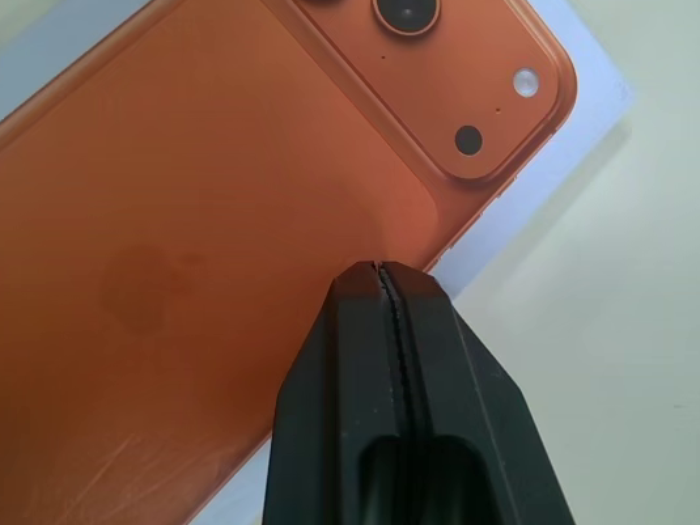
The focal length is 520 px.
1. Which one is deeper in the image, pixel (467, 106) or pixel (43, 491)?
I'd go with pixel (467, 106).
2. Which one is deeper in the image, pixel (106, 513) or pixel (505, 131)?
I'd go with pixel (505, 131).
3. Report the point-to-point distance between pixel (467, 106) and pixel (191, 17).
Best guess: 5.9 cm.
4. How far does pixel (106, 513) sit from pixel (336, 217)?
Close to 6.6 cm.
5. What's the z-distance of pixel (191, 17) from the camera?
Roughly 9.7 cm.
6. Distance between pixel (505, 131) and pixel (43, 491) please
~11.0 cm
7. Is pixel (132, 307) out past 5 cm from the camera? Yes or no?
yes
